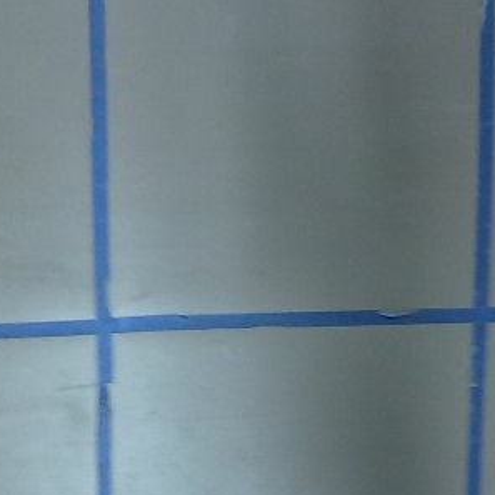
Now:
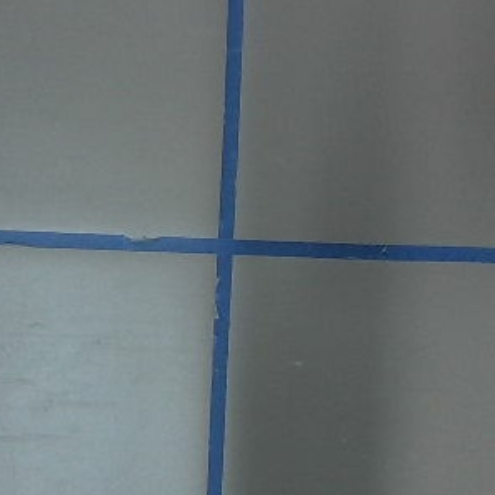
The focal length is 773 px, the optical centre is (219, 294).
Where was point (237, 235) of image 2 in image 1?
[492, 303]
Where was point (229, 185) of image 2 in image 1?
[480, 257]
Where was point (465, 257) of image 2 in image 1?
out of view
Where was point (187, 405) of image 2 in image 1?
[443, 476]
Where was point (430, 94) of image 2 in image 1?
out of view
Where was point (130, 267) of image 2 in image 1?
[385, 342]
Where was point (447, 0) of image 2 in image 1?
out of view
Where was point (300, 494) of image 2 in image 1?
out of view
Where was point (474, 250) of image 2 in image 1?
out of view
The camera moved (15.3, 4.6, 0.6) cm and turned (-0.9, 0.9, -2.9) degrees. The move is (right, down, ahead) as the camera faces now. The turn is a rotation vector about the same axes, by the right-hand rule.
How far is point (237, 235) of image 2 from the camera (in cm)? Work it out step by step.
Match in image 1: (492, 303)
Lens distortion: small
Without the rotation = (492, 303) rotated by (0.9, -0.9, 2.9) degrees = (478, 304)
Parallax in x = 478 - 237 = 241 px
Pixels from centre = 478 - 219 = 259 px
Depth = (focal length × move right - pixels from centre × move ahead) / parallax = (773 × 15.3 - 259 × 0.6) / 241 = (11826.9 - 155.4) / 241 = 11671.5 / 241 = 48.4 cm
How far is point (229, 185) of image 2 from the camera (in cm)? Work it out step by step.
Match in image 1: (480, 257)
Lens distortion: small
Without the rotation = (480, 257) rotated by (0.9, -0.9, 2.9) degrees = (469, 258)
Parallax in x = 469 - 229 = 240 px
Pixels from centre = 469 - 219 = 250 px
Depth = (focal length × move right - pixels from centre × move ahead) / parallax = (773 × 15.3 - 250 × 0.6) / 240 = (11826.9 - 150) / 240 = 11676.9 / 240 = 48.7 cm
